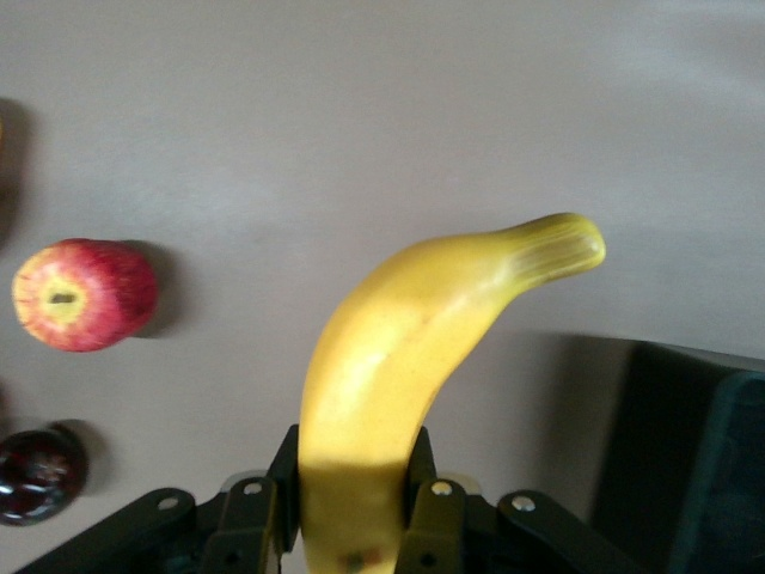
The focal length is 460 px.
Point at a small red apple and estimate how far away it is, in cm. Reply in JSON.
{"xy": [81, 294], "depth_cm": 26.5}
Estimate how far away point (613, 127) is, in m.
0.32
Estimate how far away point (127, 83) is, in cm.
30.7
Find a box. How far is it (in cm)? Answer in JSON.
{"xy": [687, 460], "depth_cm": 26.9}
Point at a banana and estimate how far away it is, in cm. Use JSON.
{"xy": [412, 359], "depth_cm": 12.3}
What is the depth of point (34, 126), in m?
0.31
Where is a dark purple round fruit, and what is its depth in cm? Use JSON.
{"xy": [40, 474], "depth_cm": 29.6}
